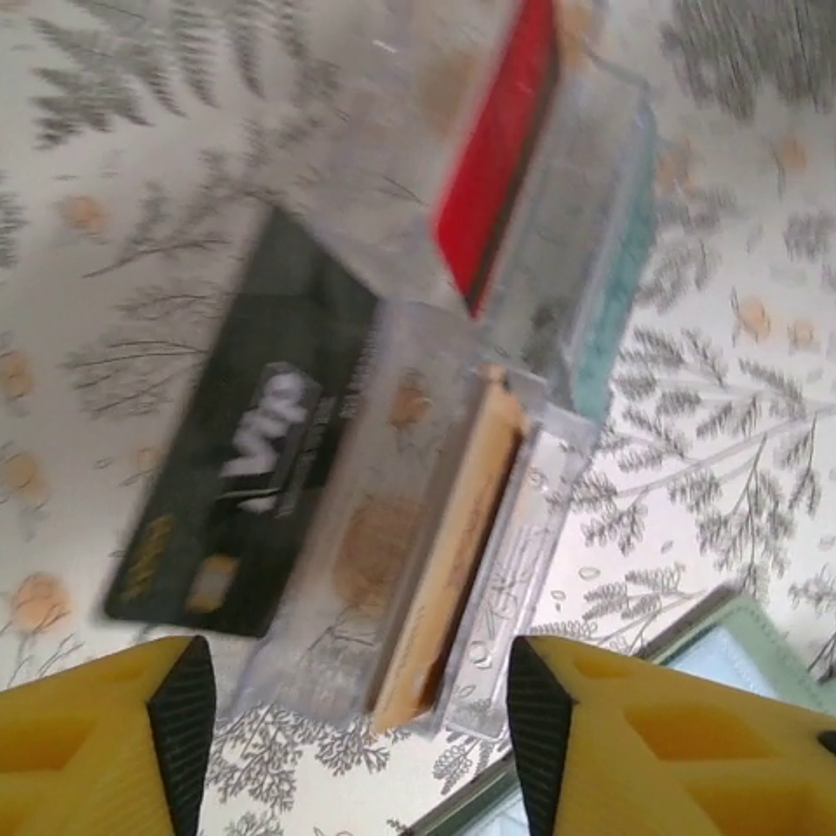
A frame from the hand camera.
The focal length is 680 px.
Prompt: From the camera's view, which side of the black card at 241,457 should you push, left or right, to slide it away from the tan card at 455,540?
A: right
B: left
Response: A

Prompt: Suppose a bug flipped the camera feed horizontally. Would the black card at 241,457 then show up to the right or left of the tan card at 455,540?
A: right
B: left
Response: A

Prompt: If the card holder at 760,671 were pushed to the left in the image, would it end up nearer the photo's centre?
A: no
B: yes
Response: B

